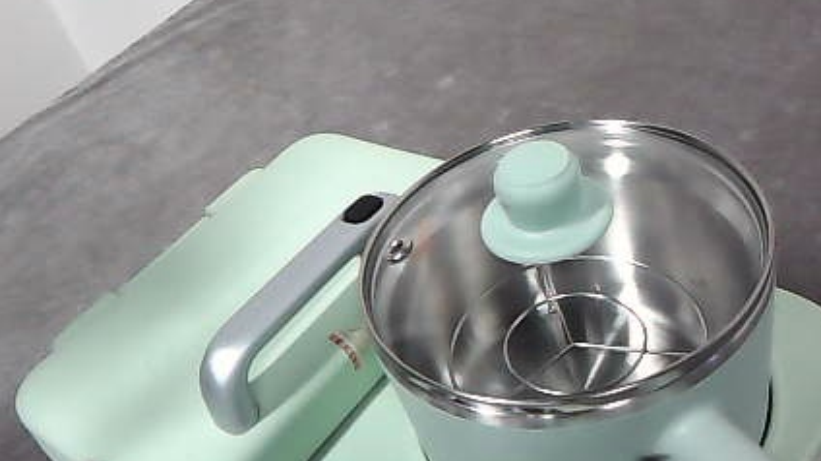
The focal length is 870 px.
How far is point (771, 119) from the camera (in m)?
0.570
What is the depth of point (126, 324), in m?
0.472
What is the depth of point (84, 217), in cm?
74.3
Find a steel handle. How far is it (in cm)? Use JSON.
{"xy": [254, 322], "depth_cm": 39.0}
